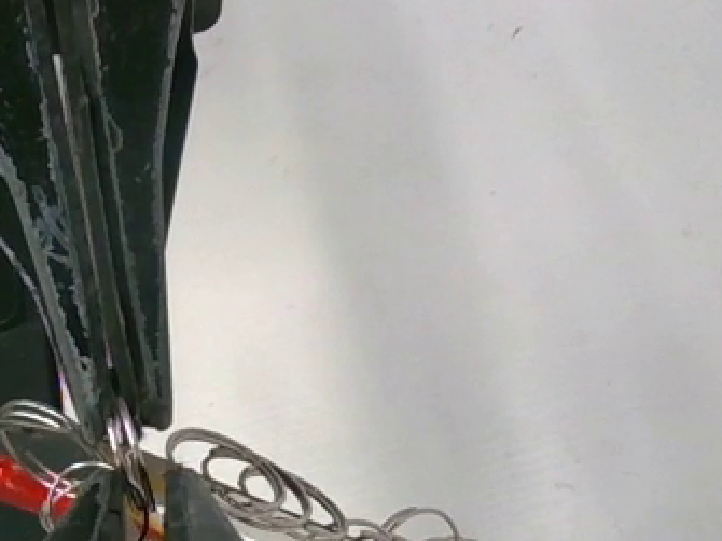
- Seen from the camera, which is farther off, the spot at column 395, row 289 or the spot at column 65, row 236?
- The spot at column 395, row 289 is further away.
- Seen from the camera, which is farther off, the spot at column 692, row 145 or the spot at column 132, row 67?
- The spot at column 692, row 145 is further away.
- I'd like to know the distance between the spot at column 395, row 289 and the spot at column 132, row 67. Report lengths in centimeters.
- Around 34.0 centimeters.
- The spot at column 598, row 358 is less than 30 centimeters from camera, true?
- No.
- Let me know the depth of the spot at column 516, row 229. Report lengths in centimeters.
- It's roughly 46.0 centimeters from the lens.
